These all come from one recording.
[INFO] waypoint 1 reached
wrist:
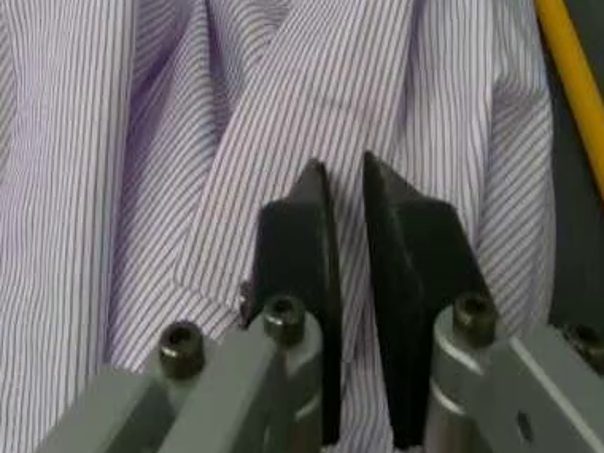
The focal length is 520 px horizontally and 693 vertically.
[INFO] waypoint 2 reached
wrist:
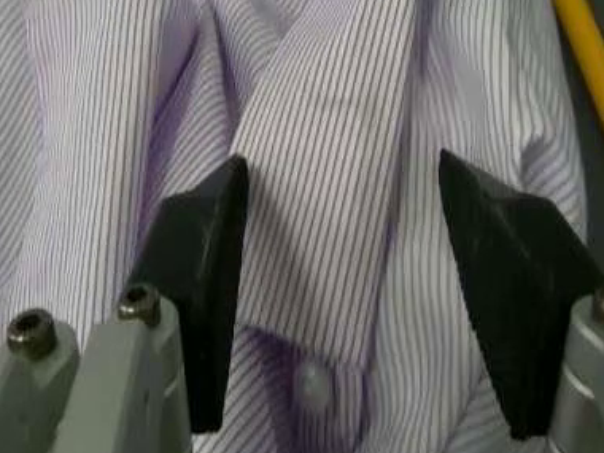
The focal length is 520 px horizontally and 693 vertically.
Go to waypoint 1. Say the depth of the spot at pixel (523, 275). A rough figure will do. Relative to the camera, the spot at pixel (523, 275) sits at a depth of 145 mm.
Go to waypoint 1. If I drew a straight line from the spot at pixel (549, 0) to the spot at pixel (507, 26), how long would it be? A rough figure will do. The real-world distance between the spot at pixel (549, 0) and the spot at pixel (507, 26) is approximately 79 mm.
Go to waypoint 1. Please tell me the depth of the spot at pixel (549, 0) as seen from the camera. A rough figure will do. The spot at pixel (549, 0) has a depth from the camera of 219 mm.
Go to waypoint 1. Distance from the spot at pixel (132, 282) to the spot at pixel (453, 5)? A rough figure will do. Straight-line distance, the spot at pixel (453, 5) to the spot at pixel (132, 282): 119 mm.
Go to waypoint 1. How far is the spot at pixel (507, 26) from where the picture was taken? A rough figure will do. In camera coordinates, the spot at pixel (507, 26) has a depth of 158 mm.
